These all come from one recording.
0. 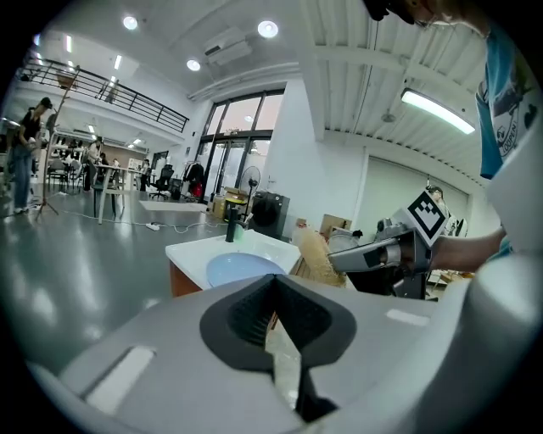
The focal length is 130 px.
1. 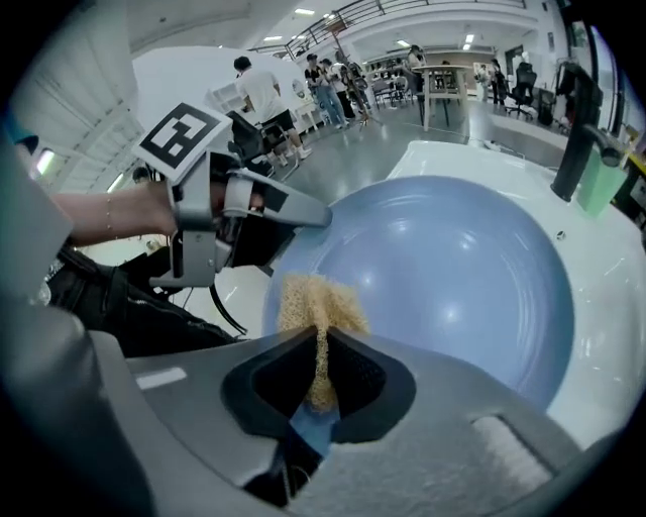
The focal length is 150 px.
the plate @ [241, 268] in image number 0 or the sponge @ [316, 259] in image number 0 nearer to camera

the sponge

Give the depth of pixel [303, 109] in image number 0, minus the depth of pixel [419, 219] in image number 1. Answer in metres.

2.54 metres

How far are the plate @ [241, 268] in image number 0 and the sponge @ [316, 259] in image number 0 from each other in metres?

roughly 0.32 metres

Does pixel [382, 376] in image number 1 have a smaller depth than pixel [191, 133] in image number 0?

yes

